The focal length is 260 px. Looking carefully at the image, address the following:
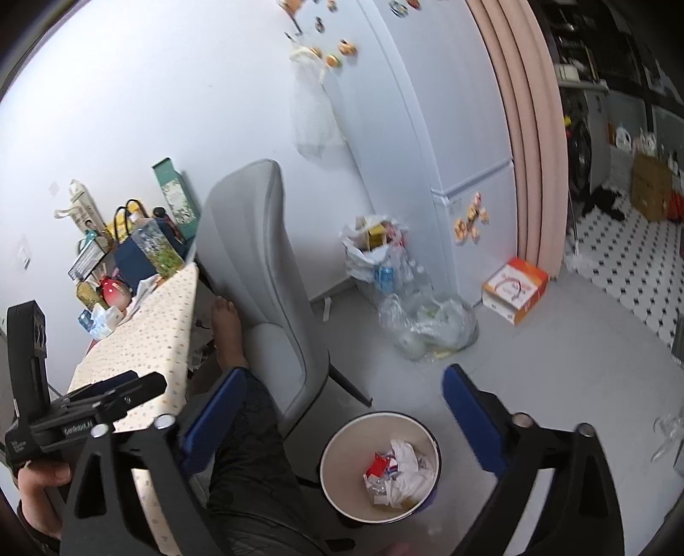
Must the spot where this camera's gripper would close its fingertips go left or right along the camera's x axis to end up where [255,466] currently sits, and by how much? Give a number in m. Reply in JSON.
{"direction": "left", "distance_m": 0.147}

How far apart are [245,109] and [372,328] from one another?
114.1 cm

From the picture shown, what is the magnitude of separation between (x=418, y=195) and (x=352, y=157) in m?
0.45

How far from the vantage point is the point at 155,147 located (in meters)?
0.76

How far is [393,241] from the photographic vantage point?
3.585 ft

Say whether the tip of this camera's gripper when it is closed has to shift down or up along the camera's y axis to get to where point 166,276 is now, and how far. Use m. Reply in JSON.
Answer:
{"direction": "up", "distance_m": 0.085}

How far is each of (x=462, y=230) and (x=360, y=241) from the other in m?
0.47

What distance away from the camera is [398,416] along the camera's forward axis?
1.575 ft

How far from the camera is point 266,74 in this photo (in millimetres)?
772

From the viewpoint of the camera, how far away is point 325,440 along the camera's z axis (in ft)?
2.95

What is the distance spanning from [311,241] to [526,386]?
1132 millimetres

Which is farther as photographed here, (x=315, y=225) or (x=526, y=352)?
(x=315, y=225)

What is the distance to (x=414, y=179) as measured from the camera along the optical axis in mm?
800

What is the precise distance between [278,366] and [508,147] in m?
1.11

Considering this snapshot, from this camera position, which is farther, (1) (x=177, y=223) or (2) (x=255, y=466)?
(1) (x=177, y=223)

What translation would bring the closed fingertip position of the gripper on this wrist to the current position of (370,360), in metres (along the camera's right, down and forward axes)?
(0.123, 0.255, 0.977)

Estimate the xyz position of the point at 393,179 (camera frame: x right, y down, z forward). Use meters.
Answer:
(0.195, -0.430, 0.915)

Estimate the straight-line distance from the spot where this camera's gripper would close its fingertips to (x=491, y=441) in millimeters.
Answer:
81

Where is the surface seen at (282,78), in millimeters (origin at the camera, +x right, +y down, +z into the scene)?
(-248, -898, 805)

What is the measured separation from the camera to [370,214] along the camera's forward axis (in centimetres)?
128.6

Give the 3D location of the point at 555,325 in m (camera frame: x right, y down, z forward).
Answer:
(0.905, 0.137, 0.833)

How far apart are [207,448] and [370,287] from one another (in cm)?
112.0

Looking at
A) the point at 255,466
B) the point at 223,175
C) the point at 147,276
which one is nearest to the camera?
the point at 255,466

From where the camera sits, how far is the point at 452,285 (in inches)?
38.95

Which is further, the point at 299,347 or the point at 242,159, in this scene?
the point at 242,159

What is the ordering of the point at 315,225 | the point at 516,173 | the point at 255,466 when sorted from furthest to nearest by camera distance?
1. the point at 315,225
2. the point at 516,173
3. the point at 255,466

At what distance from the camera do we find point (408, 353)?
99.7cm
